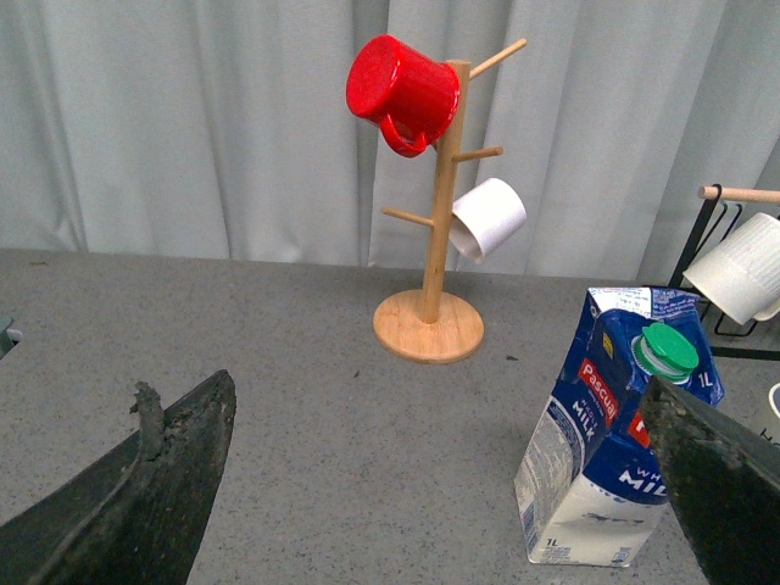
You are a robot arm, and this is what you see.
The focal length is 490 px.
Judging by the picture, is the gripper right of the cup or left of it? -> Left.
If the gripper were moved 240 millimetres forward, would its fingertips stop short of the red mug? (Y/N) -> Y.
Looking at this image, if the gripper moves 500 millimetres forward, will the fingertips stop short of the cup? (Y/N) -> N.
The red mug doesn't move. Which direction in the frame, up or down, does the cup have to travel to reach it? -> Up.
